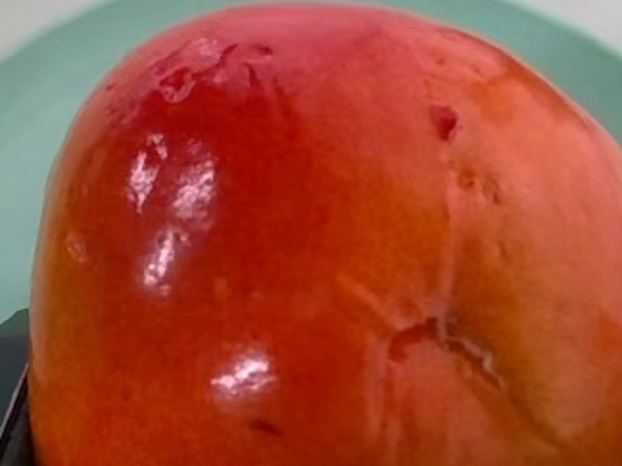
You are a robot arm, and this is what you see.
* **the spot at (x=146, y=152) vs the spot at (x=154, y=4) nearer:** The spot at (x=146, y=152).
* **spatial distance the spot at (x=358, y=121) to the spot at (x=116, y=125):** 21 mm.
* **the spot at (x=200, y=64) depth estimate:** 67 mm.
